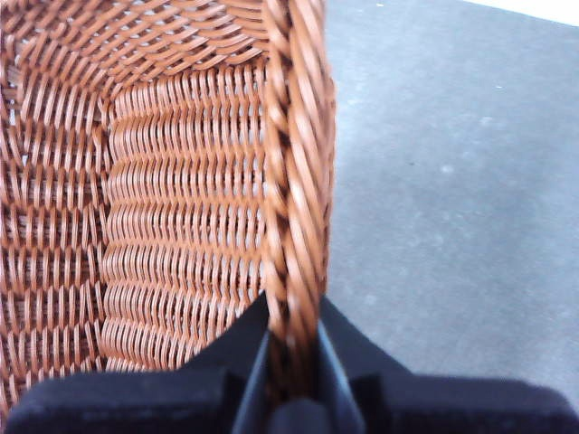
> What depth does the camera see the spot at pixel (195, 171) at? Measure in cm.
Approx. 20.2 centimeters.
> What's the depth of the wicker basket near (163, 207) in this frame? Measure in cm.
Approx. 21.3 centimeters.
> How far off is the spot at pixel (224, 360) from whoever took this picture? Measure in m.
Approx. 0.083 meters.
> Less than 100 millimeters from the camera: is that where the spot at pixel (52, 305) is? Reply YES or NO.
NO.
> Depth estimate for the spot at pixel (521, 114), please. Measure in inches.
Approx. 19.6 inches.
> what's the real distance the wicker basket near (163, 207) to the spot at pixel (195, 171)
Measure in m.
Approx. 0.029 meters.
